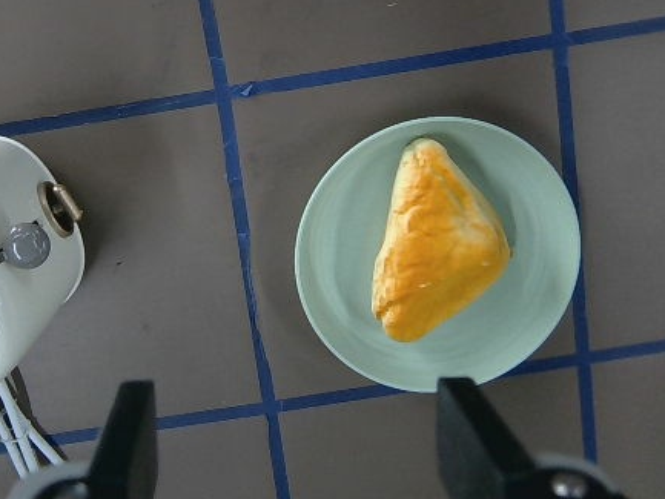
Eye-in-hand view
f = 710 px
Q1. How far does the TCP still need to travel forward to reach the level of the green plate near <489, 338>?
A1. 36cm

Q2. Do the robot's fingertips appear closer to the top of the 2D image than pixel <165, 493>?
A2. yes

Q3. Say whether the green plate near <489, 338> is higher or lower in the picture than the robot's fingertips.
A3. higher

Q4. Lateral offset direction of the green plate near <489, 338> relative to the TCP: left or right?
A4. right

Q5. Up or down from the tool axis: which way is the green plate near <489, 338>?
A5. down

